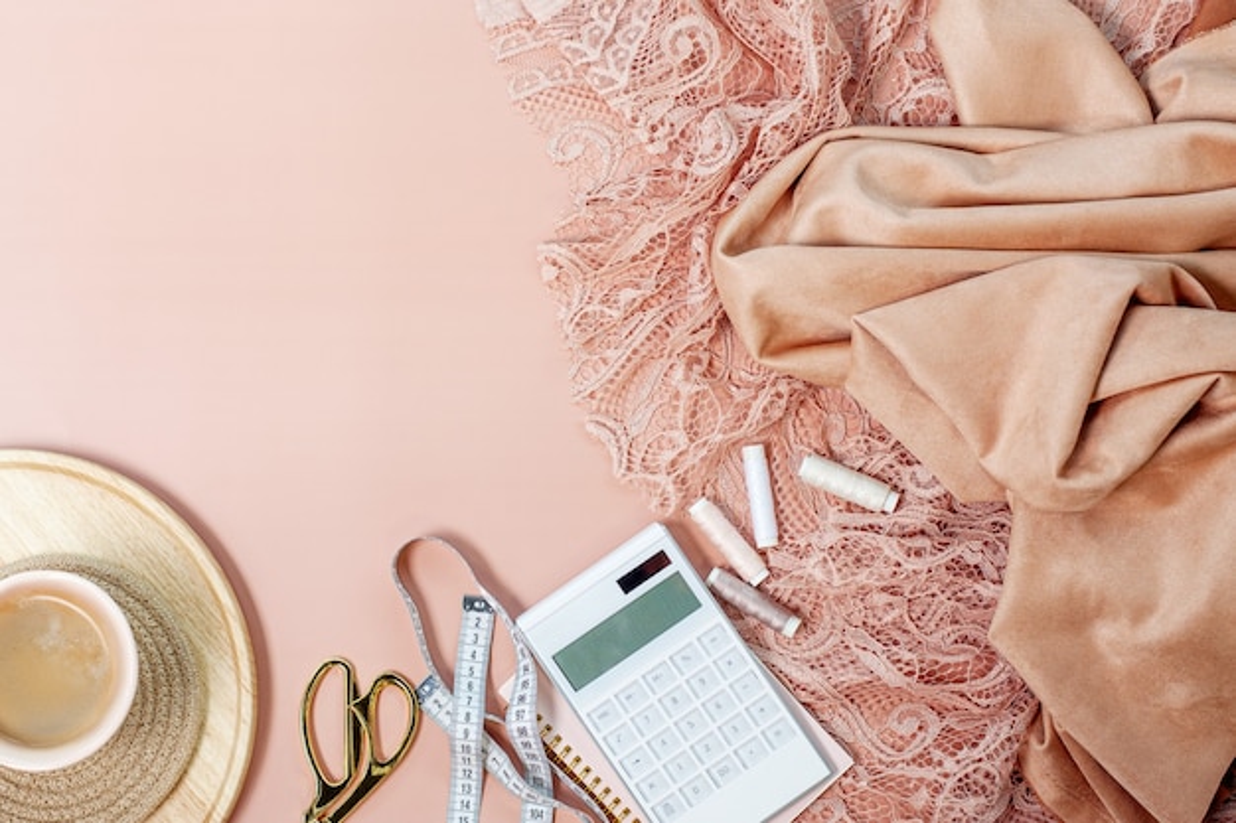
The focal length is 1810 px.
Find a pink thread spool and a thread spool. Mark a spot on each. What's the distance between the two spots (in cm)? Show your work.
Pink thread spool: pixel (729, 541), depth ≈ 116.3 cm
Thread spool: pixel (759, 496), depth ≈ 116.4 cm
Offset in the image plane ≈ 3.5 cm
Depth offset = 116.4 − 116.3 = 0.1 cm
Distance = √(offset in the image plane² + depth offset²) = √(3.5² + 0.1²) = 3.5 cm
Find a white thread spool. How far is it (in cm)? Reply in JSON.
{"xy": [848, 484], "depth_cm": 115.3}
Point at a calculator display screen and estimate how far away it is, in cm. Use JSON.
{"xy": [626, 630], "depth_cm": 115.6}
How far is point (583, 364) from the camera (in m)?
1.17
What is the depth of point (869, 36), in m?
1.17
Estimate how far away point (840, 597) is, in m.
1.16
